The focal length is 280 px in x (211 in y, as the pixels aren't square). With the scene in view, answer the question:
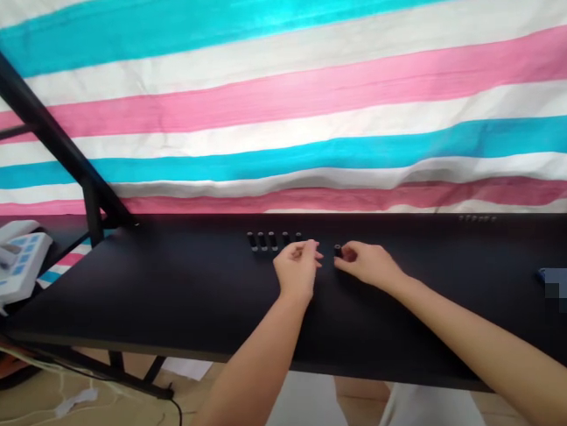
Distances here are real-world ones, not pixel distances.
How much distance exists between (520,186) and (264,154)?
18.19 inches

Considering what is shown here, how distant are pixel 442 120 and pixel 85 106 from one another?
581 mm

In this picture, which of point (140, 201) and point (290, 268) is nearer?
point (290, 268)

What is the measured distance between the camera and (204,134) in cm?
48.3

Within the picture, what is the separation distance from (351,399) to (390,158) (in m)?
0.993

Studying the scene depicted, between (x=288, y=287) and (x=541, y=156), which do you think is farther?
(x=541, y=156)

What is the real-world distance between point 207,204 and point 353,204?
0.326 meters

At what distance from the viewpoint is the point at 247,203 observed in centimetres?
62.6

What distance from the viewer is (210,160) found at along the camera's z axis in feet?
1.788

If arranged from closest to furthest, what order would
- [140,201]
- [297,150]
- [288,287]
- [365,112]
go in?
[288,287]
[365,112]
[297,150]
[140,201]

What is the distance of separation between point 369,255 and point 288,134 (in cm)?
28.6

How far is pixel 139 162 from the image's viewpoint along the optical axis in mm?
586

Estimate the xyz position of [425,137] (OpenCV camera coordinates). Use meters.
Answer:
(0.230, -0.158, 0.470)

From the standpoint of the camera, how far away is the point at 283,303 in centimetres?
33.8

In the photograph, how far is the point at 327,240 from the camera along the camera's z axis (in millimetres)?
728

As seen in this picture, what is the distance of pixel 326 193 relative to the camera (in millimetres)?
577

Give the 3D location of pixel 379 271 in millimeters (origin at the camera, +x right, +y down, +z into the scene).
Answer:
(129, 105, 364)

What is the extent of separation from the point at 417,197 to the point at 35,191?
37.37 inches

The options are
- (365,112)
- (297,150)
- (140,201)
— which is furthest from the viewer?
(140,201)

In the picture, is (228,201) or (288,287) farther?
(228,201)

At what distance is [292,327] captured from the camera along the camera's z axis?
1.048 feet

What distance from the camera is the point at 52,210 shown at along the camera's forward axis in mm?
778

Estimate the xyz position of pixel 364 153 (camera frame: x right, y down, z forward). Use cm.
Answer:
(14.2, -13.5, 50.1)
